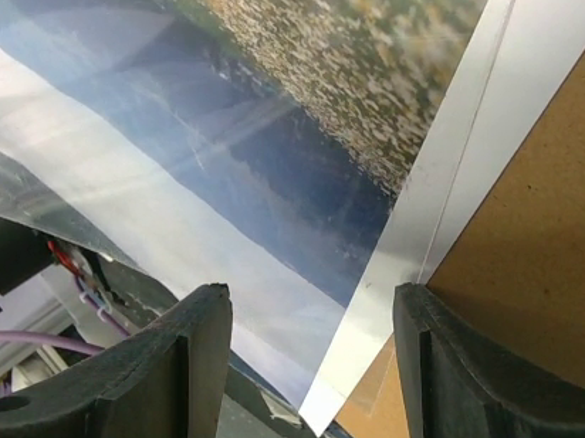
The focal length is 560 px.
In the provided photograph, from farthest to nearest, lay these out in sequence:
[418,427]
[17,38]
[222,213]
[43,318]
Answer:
[43,318]
[17,38]
[222,213]
[418,427]

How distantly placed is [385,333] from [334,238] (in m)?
0.037

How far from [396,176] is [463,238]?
0.066 ft

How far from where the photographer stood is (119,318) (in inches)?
20.74

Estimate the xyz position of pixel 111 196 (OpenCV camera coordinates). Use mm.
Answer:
(-92, -12, 293)

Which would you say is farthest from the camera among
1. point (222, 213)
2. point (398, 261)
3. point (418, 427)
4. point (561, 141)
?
point (222, 213)

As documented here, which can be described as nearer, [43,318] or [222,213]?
[222,213]

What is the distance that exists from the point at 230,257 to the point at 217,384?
97mm

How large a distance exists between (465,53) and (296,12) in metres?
0.040

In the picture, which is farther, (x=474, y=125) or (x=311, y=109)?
(x=311, y=109)

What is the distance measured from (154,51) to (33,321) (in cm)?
76.7

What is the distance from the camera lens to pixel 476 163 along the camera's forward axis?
0.105m

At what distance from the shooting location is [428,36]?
0.095 meters

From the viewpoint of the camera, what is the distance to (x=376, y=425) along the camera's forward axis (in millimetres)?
223

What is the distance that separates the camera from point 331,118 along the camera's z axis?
0.128 metres

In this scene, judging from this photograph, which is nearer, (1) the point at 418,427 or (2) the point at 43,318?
(1) the point at 418,427

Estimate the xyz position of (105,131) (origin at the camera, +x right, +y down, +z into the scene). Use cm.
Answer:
(-7.7, -3.7, 23.7)

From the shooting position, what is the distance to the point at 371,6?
100mm

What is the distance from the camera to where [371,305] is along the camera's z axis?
16.7 centimetres

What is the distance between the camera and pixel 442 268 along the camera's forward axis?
0.131 metres

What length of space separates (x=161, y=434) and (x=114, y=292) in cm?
39.9

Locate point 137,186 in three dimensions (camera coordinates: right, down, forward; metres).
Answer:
(-0.069, -0.014, 0.253)

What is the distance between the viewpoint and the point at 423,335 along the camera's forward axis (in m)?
0.104
